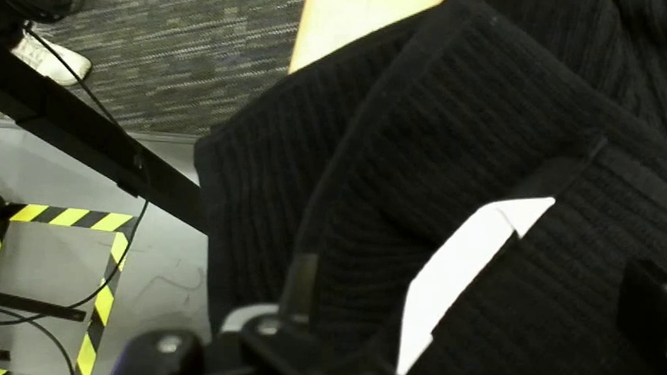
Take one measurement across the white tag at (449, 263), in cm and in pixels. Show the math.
Physical span ~ 1.5 cm
Opposite edges: (436, 252), (471, 283)
Apparent span = sqrt((471 - 436)**2 + (283 - 252)**2) = 47 px
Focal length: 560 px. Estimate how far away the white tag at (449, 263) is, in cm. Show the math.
Distance from the camera = focal length * physical span / apparent span = 560 * 1.5 / 47 = 17.9 cm
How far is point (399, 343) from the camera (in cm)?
17.3
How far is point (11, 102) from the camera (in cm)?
69.5
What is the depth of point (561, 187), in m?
0.197
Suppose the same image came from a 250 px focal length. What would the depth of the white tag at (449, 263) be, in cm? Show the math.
Distance from the camera = focal length * physical span / apparent span = 250 * 1.5 / 47 = 8.0 cm
